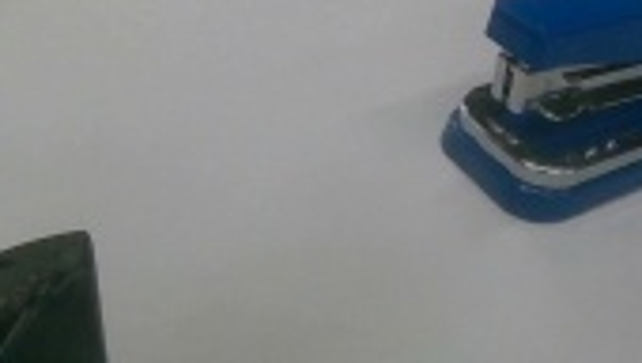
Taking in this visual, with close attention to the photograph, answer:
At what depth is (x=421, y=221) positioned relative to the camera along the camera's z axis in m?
0.25

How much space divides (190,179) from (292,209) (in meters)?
0.04

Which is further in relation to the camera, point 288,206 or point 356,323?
point 288,206

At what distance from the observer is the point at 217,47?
13.01 inches

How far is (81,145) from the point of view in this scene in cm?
28.1

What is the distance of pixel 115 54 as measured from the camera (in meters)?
0.33

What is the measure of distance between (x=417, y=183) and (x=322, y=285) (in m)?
0.05

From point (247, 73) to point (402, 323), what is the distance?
0.14 metres

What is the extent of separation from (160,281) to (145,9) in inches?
6.28

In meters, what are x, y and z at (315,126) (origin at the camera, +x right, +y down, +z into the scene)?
(-0.001, -0.019, 0.288)

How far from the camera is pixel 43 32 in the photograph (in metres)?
0.34

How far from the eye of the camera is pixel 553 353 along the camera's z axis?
210 millimetres

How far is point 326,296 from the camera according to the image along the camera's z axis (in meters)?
0.23

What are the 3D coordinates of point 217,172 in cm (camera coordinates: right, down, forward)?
(-3.3, -0.3, 27.0)

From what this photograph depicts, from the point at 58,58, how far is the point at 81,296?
10.02 inches

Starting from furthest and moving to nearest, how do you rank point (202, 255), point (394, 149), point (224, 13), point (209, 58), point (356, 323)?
point (224, 13) → point (209, 58) → point (394, 149) → point (202, 255) → point (356, 323)

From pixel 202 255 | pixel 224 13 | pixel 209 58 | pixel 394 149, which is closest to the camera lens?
pixel 202 255

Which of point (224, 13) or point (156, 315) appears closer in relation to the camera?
point (156, 315)

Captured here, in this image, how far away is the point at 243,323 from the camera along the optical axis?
0.719 feet

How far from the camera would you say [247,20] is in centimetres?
34.7

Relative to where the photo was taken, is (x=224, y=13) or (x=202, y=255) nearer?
(x=202, y=255)

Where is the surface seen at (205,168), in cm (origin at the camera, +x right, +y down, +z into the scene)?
(-3.7, -0.4, 27.1)

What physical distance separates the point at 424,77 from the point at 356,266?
0.10 meters
